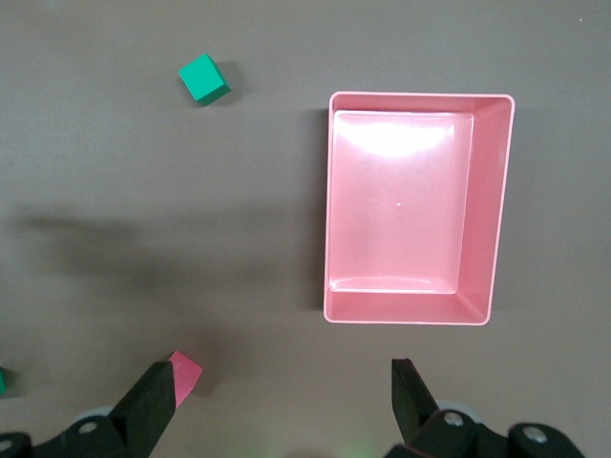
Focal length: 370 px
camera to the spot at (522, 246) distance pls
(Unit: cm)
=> ~60.8 cm
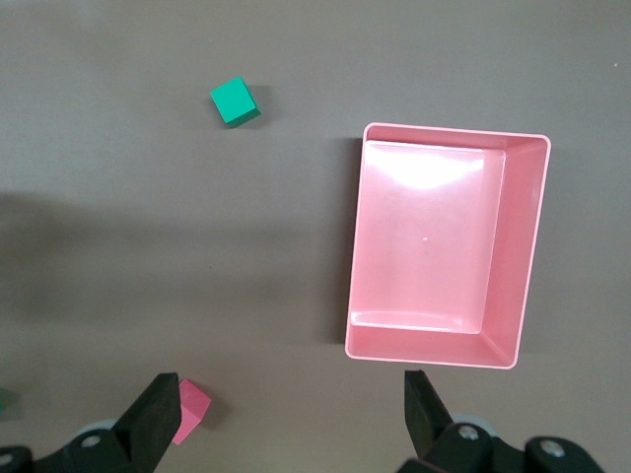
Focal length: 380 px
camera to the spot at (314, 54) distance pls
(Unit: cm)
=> ~56.4 cm
